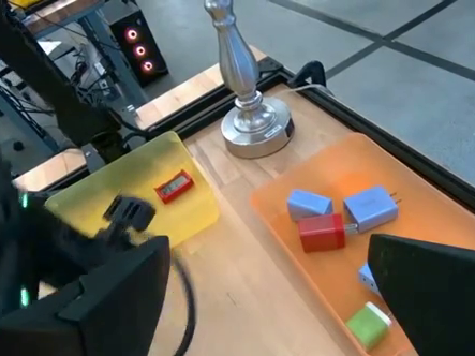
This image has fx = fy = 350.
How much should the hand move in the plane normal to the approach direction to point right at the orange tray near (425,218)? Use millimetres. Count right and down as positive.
(225, 132)
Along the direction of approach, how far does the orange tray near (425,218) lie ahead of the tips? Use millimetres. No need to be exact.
307
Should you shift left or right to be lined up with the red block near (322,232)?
right
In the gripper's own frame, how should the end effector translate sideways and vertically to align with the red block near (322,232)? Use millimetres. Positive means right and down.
(91, 144)
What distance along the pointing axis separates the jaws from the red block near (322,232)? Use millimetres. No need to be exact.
293
